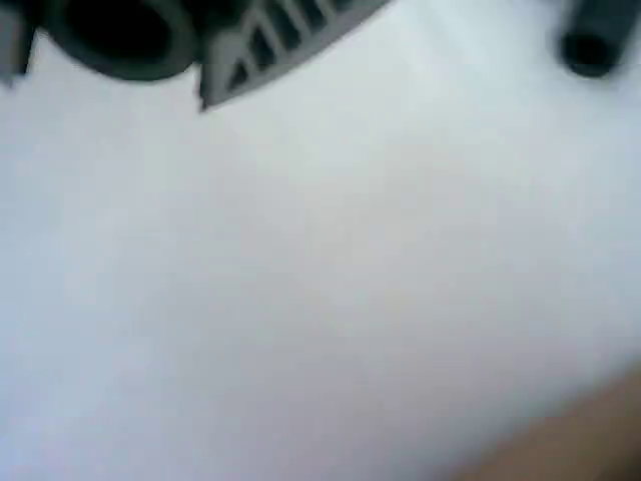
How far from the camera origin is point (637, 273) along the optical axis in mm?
172

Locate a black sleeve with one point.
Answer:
[121,34]
